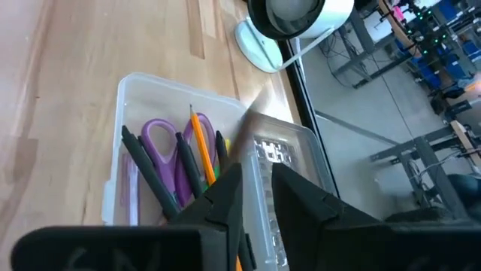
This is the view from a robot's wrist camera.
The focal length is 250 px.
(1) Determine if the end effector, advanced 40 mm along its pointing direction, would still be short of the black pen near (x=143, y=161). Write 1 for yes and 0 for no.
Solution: 1
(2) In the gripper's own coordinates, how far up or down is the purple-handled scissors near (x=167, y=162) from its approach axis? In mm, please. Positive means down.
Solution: 46
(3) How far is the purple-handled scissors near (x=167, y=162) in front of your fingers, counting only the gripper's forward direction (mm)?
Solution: 101
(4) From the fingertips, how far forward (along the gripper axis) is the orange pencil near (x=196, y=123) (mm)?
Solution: 137
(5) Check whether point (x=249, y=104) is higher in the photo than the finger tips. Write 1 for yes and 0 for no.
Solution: 1
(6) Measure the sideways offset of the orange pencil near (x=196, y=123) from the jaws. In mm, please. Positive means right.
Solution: -54
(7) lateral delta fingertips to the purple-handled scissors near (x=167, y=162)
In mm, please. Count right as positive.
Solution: -75
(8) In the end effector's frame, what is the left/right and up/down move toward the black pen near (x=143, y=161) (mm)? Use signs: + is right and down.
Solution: [-92, 38]
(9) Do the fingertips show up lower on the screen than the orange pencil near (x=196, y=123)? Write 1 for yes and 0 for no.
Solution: 1
